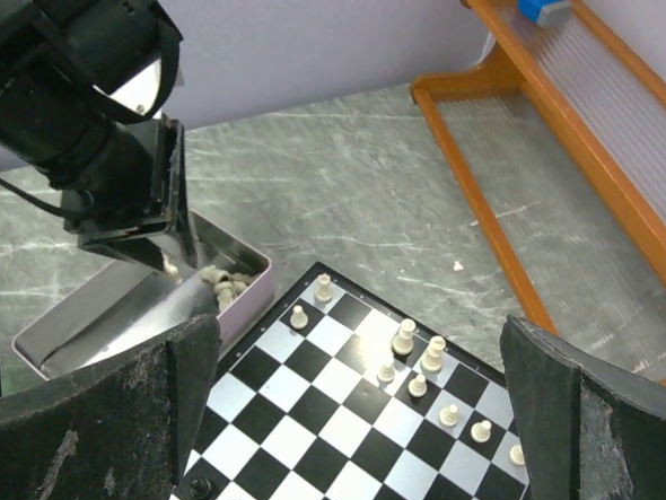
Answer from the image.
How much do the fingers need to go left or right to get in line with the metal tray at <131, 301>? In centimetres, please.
left 23.0 cm
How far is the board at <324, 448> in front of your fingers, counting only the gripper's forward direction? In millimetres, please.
59 mm
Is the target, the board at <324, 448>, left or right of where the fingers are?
left
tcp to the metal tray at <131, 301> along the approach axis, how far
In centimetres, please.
19.2 cm
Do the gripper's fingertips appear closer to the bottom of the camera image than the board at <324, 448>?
no
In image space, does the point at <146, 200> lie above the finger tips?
yes
